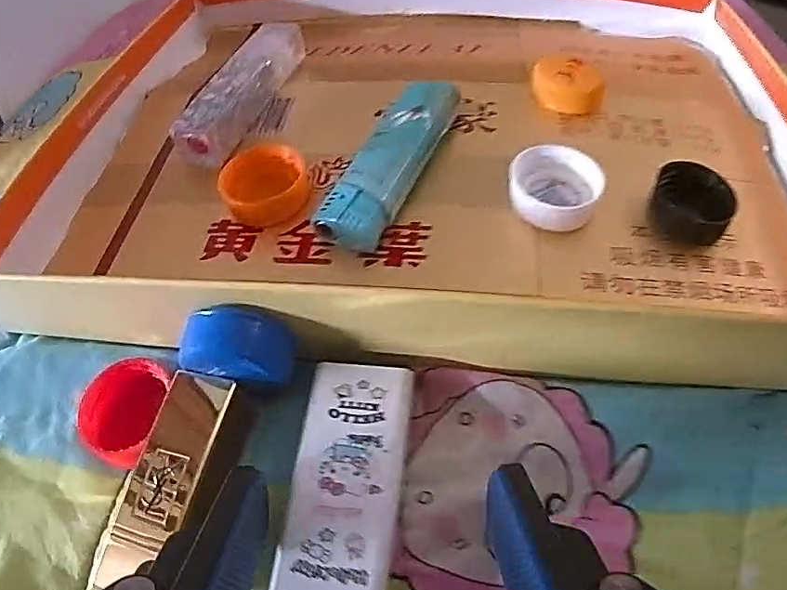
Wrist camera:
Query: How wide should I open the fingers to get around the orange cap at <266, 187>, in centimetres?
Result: Just about 3.1 cm.
